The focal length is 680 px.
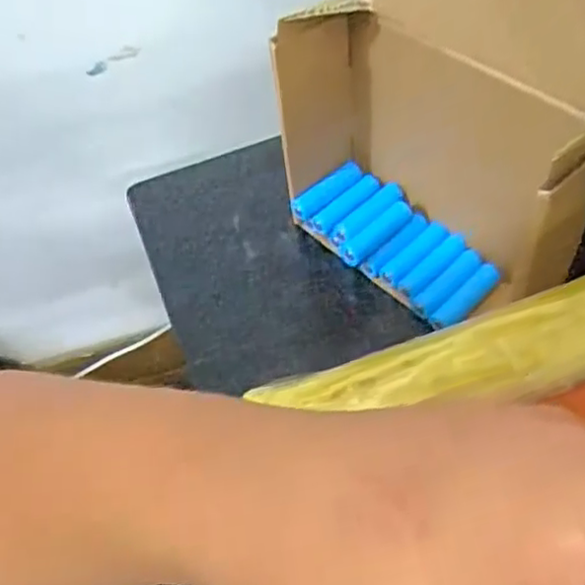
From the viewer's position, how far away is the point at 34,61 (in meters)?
0.613

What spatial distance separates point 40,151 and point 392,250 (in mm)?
440

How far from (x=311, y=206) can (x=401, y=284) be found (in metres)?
0.074

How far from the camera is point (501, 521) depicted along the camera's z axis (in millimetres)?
136

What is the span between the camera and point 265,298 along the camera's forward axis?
1.442ft

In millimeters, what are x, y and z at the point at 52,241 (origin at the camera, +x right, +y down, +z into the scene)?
(-264, -57, 755)

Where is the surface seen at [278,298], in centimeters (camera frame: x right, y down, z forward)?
(-0.9, 0.4, 44.0)

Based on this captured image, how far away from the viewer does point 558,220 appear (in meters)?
0.282

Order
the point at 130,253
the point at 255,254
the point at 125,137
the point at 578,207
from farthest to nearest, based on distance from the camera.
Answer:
the point at 130,253 > the point at 125,137 > the point at 255,254 > the point at 578,207

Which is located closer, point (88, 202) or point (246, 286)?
point (246, 286)

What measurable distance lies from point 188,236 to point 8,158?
352mm

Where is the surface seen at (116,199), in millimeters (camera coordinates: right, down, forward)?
(-191, -101, 744)

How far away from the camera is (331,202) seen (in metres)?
0.413

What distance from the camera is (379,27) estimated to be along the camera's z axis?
357 millimetres

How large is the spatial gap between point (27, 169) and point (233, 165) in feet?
1.082

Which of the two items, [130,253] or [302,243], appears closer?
[302,243]

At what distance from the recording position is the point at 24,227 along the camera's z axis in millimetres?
742

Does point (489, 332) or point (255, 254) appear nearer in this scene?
point (489, 332)

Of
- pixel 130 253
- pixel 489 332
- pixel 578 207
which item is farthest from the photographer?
pixel 130 253

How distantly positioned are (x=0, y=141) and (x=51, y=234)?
0.381 feet

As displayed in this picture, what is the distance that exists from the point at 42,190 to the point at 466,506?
0.666 meters

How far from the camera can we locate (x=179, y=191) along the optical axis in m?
0.454

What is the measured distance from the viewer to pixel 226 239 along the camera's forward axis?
43.2 cm
